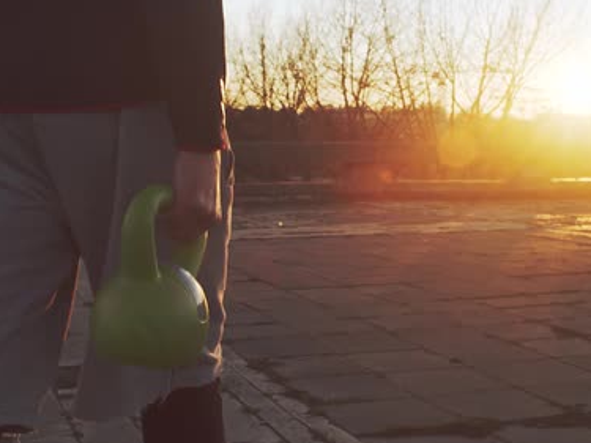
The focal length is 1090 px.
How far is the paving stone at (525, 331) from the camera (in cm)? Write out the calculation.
Opposite edges: (486, 333), (554, 329)
Real span ≈ 31.9 cm
Apparent span = sqrt((554 - 486)^2 + (333 - 329)^2) = 68 px
Depth = focal length * real span / apparent span = 1090 * 31.9 / 68 = 511.3 cm
